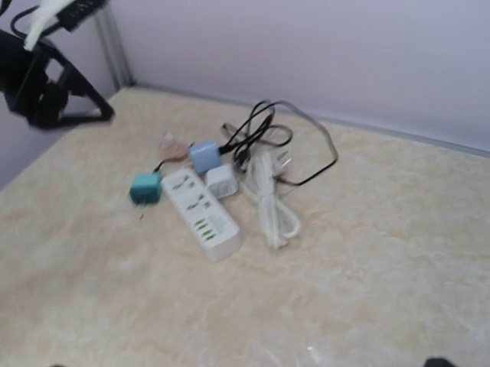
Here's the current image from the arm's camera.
the smooth mint-teal block at (145, 191) grip opening (cm)	5
